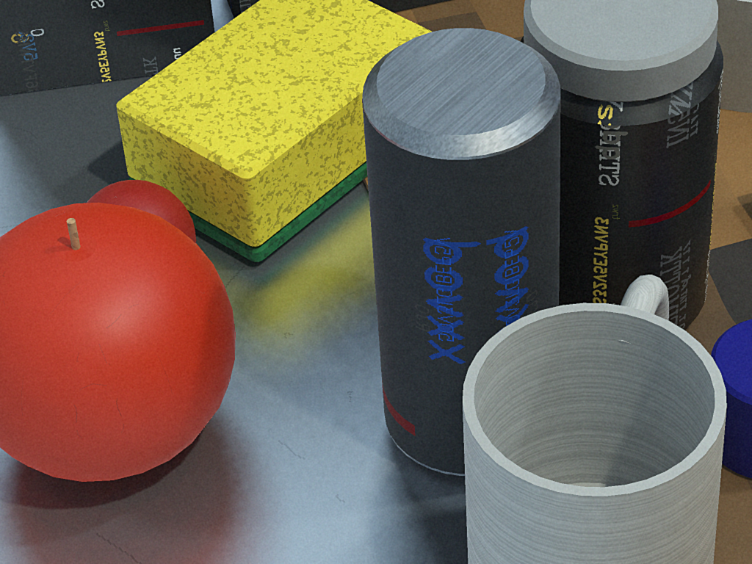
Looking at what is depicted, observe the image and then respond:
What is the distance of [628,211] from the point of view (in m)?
0.664

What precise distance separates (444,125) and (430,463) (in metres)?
0.128

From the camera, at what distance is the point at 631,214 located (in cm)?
66.5

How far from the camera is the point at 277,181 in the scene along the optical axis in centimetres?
73.6

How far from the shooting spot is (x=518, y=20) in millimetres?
837

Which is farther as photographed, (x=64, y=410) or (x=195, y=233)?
(x=195, y=233)

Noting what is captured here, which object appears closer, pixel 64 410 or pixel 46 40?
pixel 64 410

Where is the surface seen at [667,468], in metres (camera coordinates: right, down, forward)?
(0.084, 0.053, 0.650)

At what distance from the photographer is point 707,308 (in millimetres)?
725

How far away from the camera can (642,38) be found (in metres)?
0.637

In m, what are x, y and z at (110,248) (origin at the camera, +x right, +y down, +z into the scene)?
(-0.076, -0.010, 0.651)

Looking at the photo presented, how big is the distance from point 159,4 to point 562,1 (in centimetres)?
20.4

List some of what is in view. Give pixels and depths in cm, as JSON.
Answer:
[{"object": "sponge", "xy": [263, 118], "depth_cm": 74.2}, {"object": "can", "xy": [457, 218], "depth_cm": 60.2}]

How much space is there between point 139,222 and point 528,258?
12.0 cm

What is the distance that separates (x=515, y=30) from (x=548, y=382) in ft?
0.753

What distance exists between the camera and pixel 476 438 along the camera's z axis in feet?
1.932

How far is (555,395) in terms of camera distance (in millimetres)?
642
